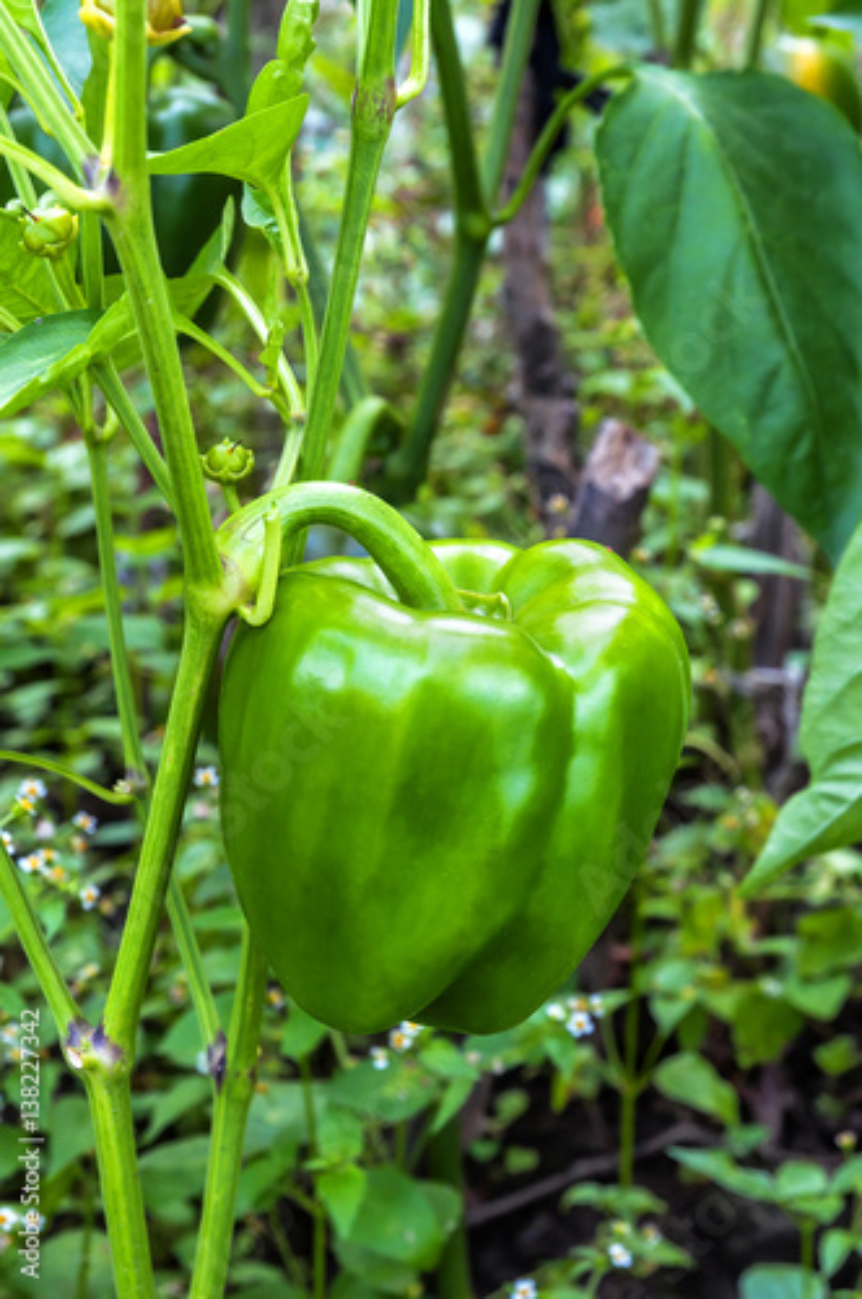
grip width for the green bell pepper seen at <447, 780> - 90 mm
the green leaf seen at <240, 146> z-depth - 361 mm
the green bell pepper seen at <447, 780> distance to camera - 365 mm
